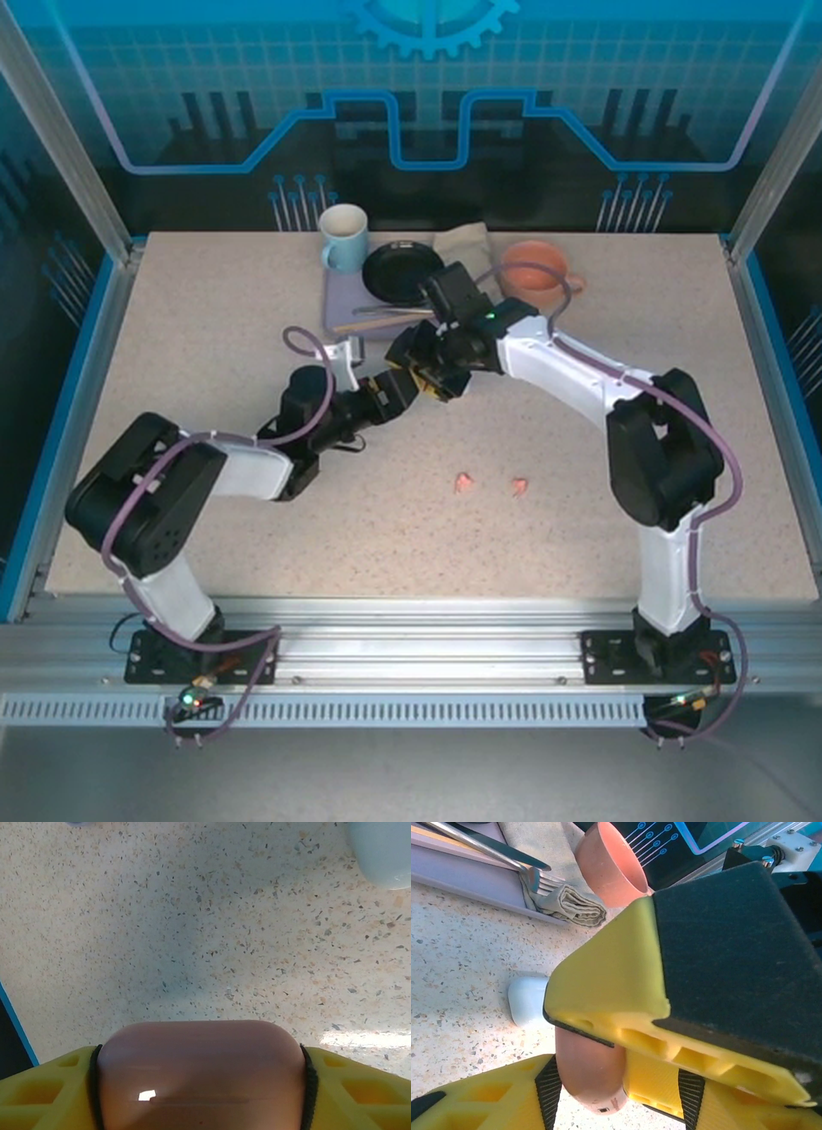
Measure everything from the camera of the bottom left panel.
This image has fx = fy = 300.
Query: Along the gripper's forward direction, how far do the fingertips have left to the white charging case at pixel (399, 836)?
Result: About 5.3 cm.
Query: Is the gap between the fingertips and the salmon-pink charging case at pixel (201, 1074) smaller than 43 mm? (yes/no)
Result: Yes.
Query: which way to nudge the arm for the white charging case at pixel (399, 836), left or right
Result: Right.
